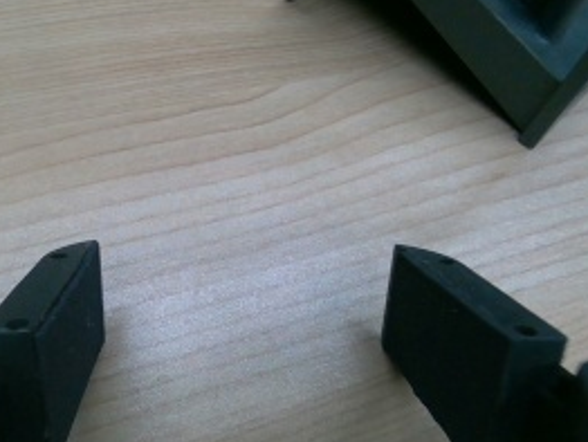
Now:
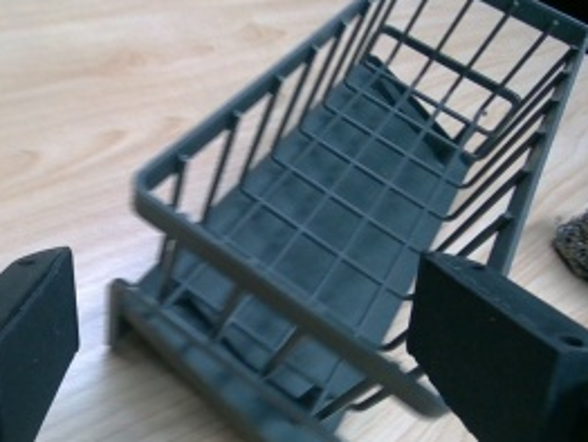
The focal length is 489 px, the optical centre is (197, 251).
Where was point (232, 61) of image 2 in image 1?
out of view
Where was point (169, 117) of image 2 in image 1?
out of view
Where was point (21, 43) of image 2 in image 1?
out of view
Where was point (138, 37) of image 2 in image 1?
out of view
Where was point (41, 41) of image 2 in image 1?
out of view
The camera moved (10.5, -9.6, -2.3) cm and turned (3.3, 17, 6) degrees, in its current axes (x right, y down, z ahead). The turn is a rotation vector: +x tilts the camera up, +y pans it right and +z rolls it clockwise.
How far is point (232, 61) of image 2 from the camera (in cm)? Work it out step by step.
In image 1: out of view, so can't triangulate
Depth ≈ 33.6 cm
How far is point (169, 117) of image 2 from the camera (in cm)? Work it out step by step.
In image 1: out of view, so can't triangulate
Depth ≈ 29.3 cm
